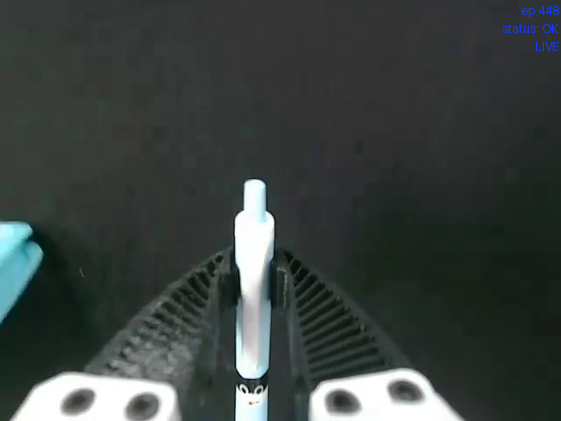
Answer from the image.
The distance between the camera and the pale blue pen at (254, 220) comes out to 121 millimetres.
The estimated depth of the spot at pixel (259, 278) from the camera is 128 millimetres.
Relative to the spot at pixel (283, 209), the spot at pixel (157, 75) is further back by 46 millimetres.
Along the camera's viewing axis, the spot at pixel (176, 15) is 293 millimetres out.
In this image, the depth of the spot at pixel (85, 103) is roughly 273 millimetres.
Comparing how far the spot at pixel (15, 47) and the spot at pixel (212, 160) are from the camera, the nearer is the spot at pixel (212, 160).
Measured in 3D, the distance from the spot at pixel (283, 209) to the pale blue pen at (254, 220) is 108 millimetres.
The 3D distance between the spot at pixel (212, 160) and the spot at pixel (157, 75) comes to 81 millimetres.
